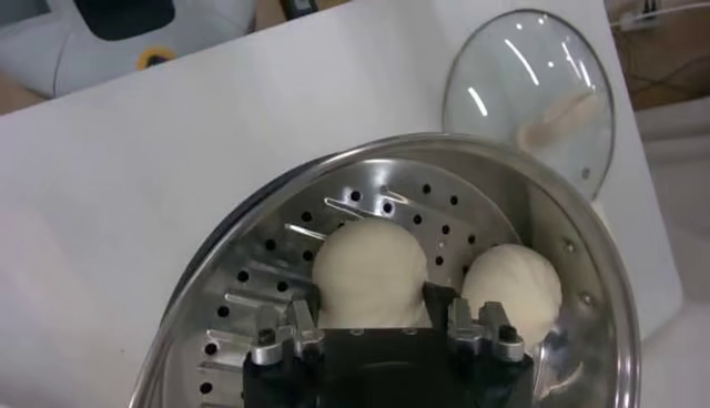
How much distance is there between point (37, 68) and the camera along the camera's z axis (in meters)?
0.718

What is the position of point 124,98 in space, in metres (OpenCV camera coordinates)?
(-0.209, -0.101, 0.325)

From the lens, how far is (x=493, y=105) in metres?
0.461

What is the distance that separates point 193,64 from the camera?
34.5 centimetres

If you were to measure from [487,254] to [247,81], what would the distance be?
0.277 meters

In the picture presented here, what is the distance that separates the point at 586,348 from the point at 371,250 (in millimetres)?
176

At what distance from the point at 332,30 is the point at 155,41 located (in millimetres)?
580

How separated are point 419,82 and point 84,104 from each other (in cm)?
33.8

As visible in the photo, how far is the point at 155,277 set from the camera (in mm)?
337

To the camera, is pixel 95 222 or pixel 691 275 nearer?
pixel 95 222

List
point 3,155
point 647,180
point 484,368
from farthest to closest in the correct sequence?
point 647,180, point 3,155, point 484,368

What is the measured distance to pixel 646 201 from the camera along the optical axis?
1.852 ft

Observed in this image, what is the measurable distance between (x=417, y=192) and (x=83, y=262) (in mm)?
294

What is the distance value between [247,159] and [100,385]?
0.244m

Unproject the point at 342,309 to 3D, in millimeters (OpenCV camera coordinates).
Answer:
(-10, 61, 225)

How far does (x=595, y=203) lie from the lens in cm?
52.7

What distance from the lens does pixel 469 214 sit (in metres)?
0.275

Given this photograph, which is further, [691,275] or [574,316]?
[691,275]

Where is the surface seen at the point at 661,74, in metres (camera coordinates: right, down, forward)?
(1.033, -0.462, 1.229)

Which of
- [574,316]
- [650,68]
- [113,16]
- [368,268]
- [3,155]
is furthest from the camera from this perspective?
[650,68]

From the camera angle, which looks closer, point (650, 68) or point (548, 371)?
point (548, 371)

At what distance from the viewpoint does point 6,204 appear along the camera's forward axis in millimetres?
297

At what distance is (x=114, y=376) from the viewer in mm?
328
